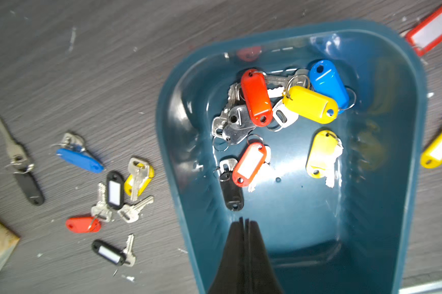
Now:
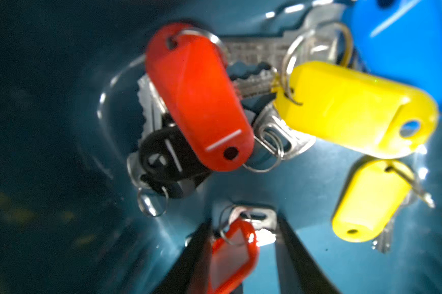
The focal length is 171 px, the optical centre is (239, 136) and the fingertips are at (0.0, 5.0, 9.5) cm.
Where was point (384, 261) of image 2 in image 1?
[331, 195]
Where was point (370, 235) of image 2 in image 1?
[324, 174]
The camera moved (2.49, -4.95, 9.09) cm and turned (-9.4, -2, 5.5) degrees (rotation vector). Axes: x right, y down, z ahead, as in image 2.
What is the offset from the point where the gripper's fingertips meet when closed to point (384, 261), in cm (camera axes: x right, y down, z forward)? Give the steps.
In image 1: (331, 195)
Lens distortion: small
Corrected for the turn = (331, 195) rotated by (9.4, 2, -5.5) degrees = (339, 157)
Shift in y = 157 - 261 = -104 px
Pixels from centre = 157 - 136 = 21 px
Depth = (focal length * move down - pixels from centre * move ahead) / shift = (171 * (-4.95) - 21 * 9.09) / (-104) = (-846.45 - 190.89) / (-104) = -1037.34 / (-104) = 10.0 cm
Right of the camera: about 8.5 cm
Down from the camera: about 6.9 cm
From the fingertips = (right, down, depth) - fingertips = (8.5, 6.9, 10.0) - (0.0, 5.0, 9.5) = (8.5, 1.9, 0.5) cm
Between the fingers? no
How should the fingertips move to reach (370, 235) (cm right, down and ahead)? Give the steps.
In image 1: (324, 174)
Lens distortion: small
Corrected for the turn = (324, 174) rotated by (9.4, 2, -5.5) degrees = (332, 137)
Shift in y = 137 - 235 = -98 px
Pixels from centre = 137 - 136 = 1 px
Depth = (focal length * move down - pixels from centre * move ahead) / shift = (171 * (-4.95) - 1 * 9.09) / (-98) = (-846.45 - 9.09) / (-98) = -855.54 / (-98) = 8.7 cm
Right of the camera: about 6.7 cm
Down from the camera: about 4.8 cm
From the fingertips = (right, down, depth) - fingertips = (6.7, 4.8, 8.7) - (0.0, 5.0, 9.5) = (6.7, -0.2, -0.8) cm
Between the fingers? no
